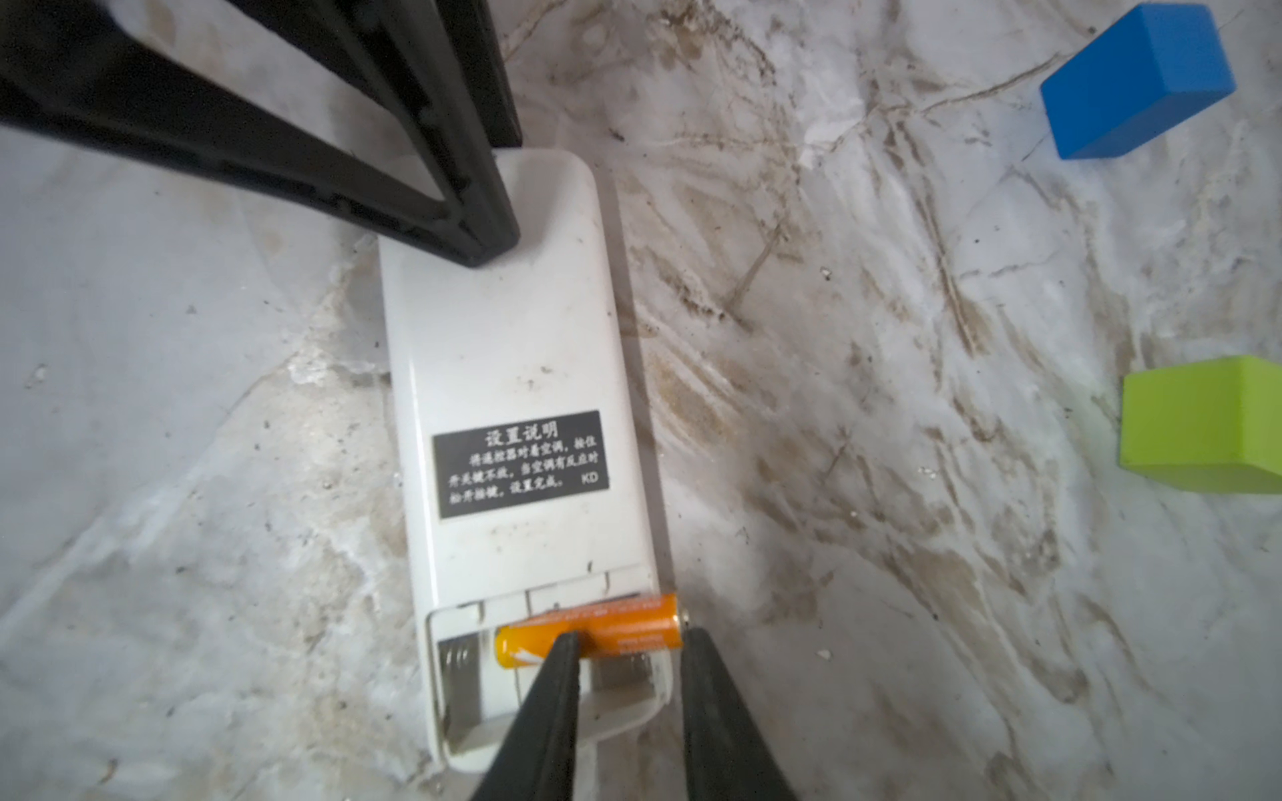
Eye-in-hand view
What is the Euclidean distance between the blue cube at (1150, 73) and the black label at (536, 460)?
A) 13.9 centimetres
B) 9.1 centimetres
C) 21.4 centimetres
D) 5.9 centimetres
C)
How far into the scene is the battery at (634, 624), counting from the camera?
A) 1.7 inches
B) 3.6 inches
B)
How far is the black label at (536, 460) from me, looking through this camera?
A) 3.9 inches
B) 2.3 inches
A)
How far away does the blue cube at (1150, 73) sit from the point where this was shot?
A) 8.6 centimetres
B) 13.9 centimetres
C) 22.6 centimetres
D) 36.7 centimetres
B)
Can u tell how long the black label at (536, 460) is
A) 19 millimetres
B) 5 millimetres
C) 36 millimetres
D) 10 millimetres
C)
